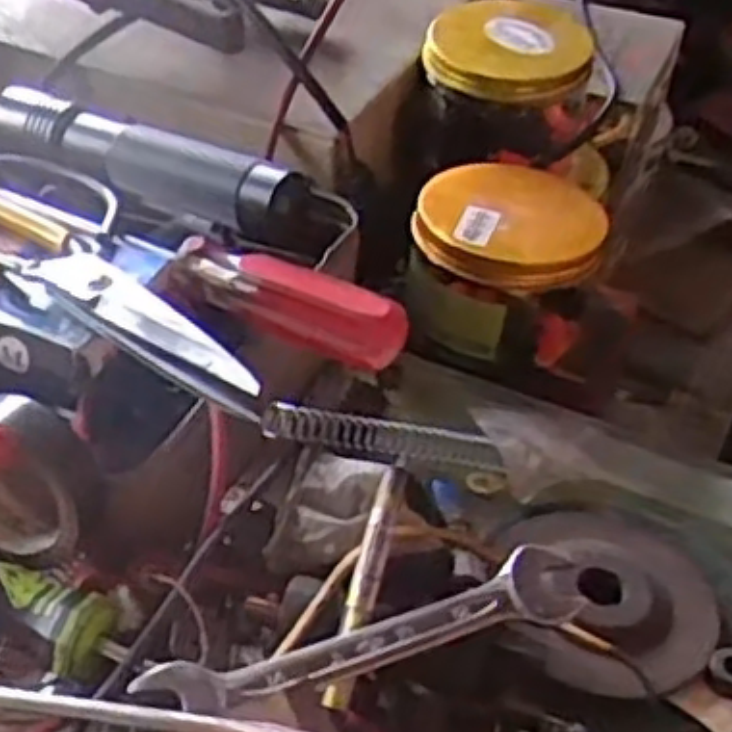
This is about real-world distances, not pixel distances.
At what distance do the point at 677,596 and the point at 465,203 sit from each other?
0.199m

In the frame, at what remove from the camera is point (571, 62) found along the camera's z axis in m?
0.580

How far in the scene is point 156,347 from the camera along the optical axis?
367mm

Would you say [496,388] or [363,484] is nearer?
[363,484]

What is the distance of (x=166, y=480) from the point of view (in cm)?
38.1

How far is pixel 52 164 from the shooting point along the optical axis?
484 mm

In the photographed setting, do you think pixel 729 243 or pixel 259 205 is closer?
pixel 259 205

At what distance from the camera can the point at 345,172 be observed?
0.534 meters

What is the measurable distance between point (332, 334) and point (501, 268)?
0.114 meters

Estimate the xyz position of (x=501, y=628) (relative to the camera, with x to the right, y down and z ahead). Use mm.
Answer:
(43, 83, 354)

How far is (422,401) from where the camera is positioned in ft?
1.655

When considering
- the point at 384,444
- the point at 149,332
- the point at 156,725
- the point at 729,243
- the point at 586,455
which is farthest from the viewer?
the point at 729,243

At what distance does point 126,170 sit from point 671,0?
0.620m

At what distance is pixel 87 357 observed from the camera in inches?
15.14

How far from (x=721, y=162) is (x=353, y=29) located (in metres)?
0.408

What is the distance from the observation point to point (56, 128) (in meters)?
0.490

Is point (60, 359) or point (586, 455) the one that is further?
point (586, 455)

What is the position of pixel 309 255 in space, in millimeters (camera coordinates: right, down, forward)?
(-26, -49, 507)

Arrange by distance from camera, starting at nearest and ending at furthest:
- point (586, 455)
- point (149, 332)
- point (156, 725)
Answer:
point (156, 725), point (149, 332), point (586, 455)

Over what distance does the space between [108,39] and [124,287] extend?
0.222 m

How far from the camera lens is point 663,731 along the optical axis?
1.234 feet

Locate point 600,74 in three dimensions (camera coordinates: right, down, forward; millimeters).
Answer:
(126, -158, 639)

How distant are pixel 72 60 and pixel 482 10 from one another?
8.29 inches
